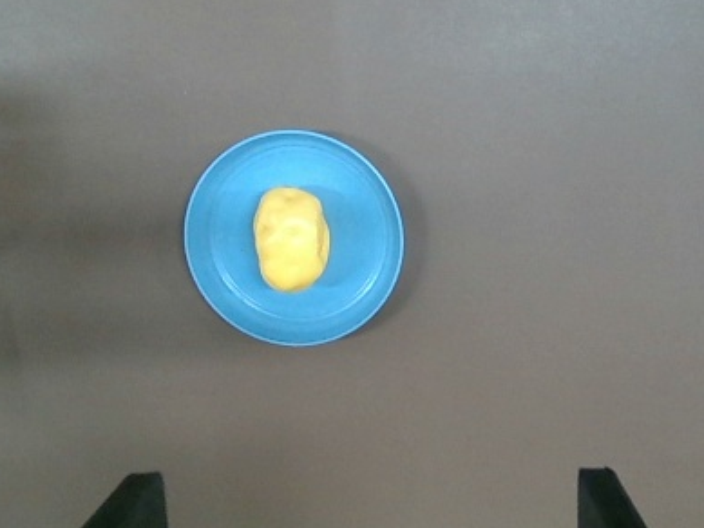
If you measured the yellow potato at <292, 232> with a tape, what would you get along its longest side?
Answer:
I make the yellow potato at <292, 232> about 0.089 m.
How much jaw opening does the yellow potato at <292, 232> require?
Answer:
That'd be about 0.061 m.
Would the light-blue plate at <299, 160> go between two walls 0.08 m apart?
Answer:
no
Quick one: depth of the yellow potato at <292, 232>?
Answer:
About 0.593 m from the camera.
